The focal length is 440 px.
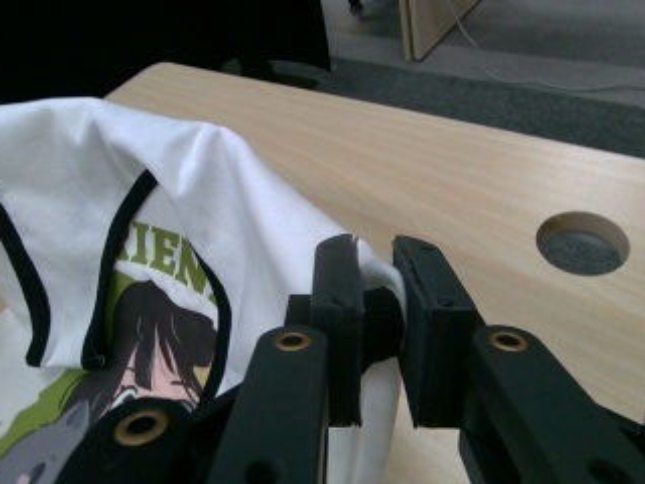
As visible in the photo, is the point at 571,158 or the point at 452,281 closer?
the point at 452,281

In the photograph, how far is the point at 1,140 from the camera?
22.0 centimetres

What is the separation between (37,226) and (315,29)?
1.427m

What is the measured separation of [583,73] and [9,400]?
1718 millimetres

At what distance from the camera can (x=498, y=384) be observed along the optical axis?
61 millimetres

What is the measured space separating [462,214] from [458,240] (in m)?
0.023

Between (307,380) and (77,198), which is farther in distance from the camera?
(77,198)

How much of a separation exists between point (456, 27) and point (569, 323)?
6.244ft

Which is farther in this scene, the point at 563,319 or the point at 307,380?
the point at 563,319

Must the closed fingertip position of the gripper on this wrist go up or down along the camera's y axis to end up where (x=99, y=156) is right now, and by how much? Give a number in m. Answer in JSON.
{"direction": "up", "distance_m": 0.052}

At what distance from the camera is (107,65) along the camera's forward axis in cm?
108.5

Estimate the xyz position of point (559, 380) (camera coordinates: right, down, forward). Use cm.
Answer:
(3.4, 2.0, 6.1)

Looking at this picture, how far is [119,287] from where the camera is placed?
25.5 centimetres

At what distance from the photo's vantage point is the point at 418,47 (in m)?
1.701

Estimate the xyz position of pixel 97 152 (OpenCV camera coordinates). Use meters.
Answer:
(-0.112, -0.045, 0.219)

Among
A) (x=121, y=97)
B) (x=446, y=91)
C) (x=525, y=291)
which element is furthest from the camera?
(x=446, y=91)

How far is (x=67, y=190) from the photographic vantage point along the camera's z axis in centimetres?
22.1

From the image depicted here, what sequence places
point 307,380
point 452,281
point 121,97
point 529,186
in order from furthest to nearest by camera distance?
point 121,97, point 529,186, point 452,281, point 307,380

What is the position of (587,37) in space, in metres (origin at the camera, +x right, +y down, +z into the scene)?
(0.962, -0.742, 1.558)

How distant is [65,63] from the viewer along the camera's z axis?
101.0 cm

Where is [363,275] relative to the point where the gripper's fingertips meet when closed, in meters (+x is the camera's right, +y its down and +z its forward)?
(-0.002, -0.001, -0.011)

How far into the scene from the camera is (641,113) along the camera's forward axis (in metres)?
1.266

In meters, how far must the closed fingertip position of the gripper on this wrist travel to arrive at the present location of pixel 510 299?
0.166

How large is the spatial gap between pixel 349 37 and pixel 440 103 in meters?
0.696

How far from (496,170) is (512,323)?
4.86 inches

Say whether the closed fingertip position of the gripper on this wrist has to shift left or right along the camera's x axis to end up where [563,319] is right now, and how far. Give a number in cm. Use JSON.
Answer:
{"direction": "right", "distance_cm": 11.8}

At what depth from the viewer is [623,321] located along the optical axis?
0.728 feet
